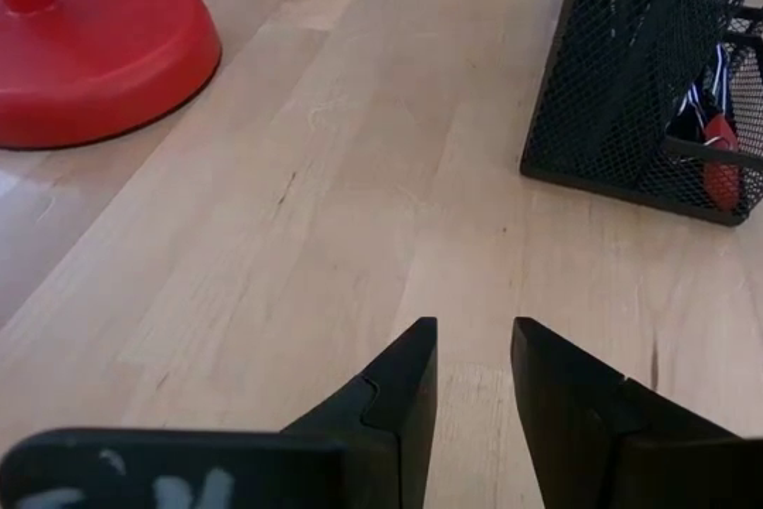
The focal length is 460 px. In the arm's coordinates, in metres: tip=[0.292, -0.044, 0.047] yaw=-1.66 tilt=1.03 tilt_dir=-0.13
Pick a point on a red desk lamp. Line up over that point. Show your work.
Red desk lamp: pixel (84, 68)
Going straight down, the gripper lands at: (436, 423)
Gap right in the picture ≈ -0.173 m
Gap up in the picture ≈ 0.157 m
Picture right, in the arm's axes = (cos(yaw), sin(yaw)) = (cos(-1.66), sin(-1.66)) = (-0.089, -0.996)
Picture up, in the arm's axes = (-sin(yaw), cos(yaw)) = (0.996, -0.089)
Move = gap right × picture right + gap up × picture up = -0.173 × (-0.089, -0.996) + 0.157 × (0.996, -0.089) = (0.172, 0.158) m
Goal = tip + move = (0.292, -0.044) + (0.172, 0.158) = (0.464, 0.114) m
Length of the move = √(0.172² + 0.158²) = 0.234 m
Already lined up (within 0.02 m)? 0.234 ≥ 0.02, so no
